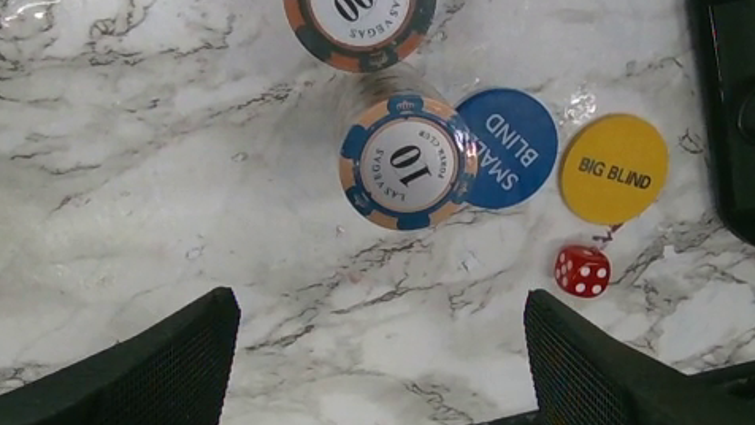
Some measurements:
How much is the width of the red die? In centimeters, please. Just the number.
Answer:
2.4
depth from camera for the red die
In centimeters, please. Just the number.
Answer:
26.0
